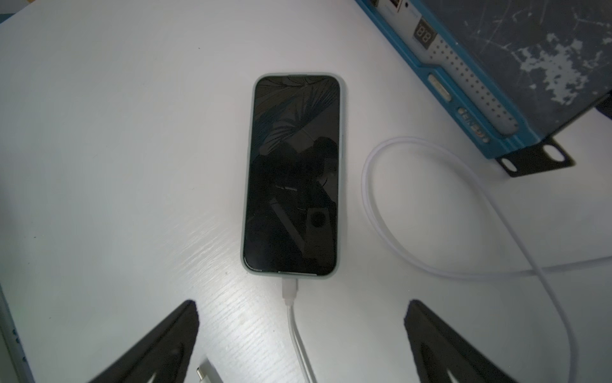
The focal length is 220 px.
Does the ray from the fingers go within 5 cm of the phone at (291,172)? yes
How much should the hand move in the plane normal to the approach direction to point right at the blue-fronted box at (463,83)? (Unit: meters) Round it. You'd move 0.11 m right and 0.08 m up.
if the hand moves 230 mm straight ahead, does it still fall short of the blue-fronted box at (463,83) no
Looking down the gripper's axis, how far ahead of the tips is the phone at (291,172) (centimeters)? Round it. About 9 cm, forward only.
